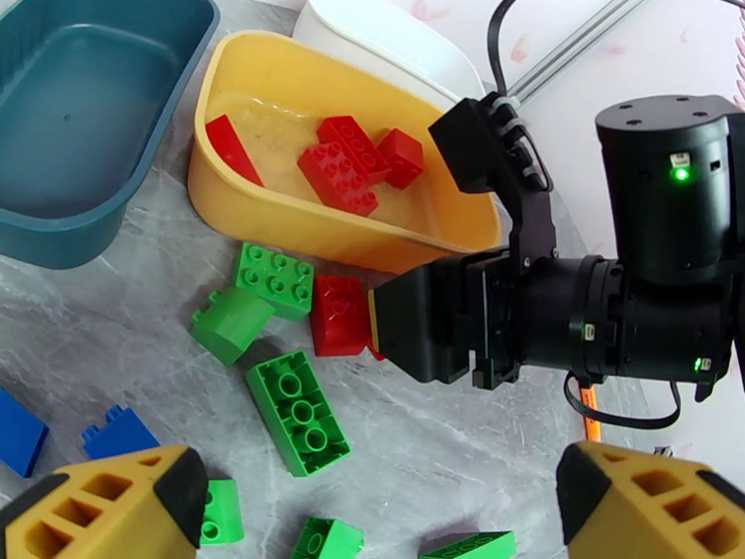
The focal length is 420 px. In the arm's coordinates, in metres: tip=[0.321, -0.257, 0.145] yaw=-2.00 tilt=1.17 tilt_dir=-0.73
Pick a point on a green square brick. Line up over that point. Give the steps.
Green square brick: pixel (327, 538)
Where the gripper would land: (233, 483)
Offset right in the picture ≈ 0.041 m
Offset up in the picture ≈ -0.025 m
Picture right, in the arm's axes = (cos(yaw), sin(yaw)) = (cos(-2.00), sin(-2.00)) = (-0.416, -0.909)
Picture up, in the arm's axes = (-sin(yaw), cos(yaw)) = (0.909, -0.416)
Move = offset right * picture right + offset up * picture up = 0.041 * (-0.416, -0.909) + (-0.025) * (0.909, -0.416) = (-0.040, -0.027) m
New position = tip + move = (0.321, -0.257) + (-0.040, -0.027) = (0.281, -0.284) m
Distance to move = sqrt((-0.040)^2 + (-0.027)^2) = 0.048 m
Already lined up (within 0.02 m)? 0.048 >= 0.02, so no
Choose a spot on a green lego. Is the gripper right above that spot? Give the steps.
Green lego: pixel (295, 412)
Where the gripper would land: (233, 483)
Offset right in the picture ≈ 0.029 m
Offset up in the picture ≈ 0.044 m
Picture right, in the arm's axes = (cos(yaw), sin(yaw)) = (cos(-2.00), sin(-2.00)) = (-0.416, -0.909)
Picture up, in the arm's axes = (-sin(yaw), cos(yaw)) = (0.909, -0.416)
Move = offset right * picture right + offset up * picture up = 0.029 * (-0.416, -0.909) + 0.044 * (0.909, -0.416) = (0.028, -0.045) m
New position = tip + move = (0.321, -0.257) + (0.028, -0.045) = (0.349, -0.302) m
Distance to move = sqrt(0.028^2 + (-0.045)^2) = 0.053 m
Lined up (within 0.02 m)? 0.053 >= 0.02, so no
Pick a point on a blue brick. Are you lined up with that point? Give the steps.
Blue brick: pixel (125, 434)
Where the gripper would land: (233, 483)
Offset right in the picture ≈ -0.060 m
Offset up in the picture ≈ 0.009 m
Picture right, in the arm's axes = (cos(yaw), sin(yaw)) = (cos(-2.00), sin(-2.00)) = (-0.416, -0.909)
Picture up, in the arm's axes = (-sin(yaw), cos(yaw)) = (0.909, -0.416)
Move = offset right * picture right + offset up * picture up = -0.060 * (-0.416, -0.909) + 0.009 * (0.909, -0.416) = (0.033, 0.051) m
New position = tip + move = (0.321, -0.257) + (0.033, 0.051) = (0.354, -0.206) m
Distance to move = sqrt(0.033^2 + 0.051^2) = 0.061 m
Lined up (within 0.02 m)? 0.061 >= 0.02, so no
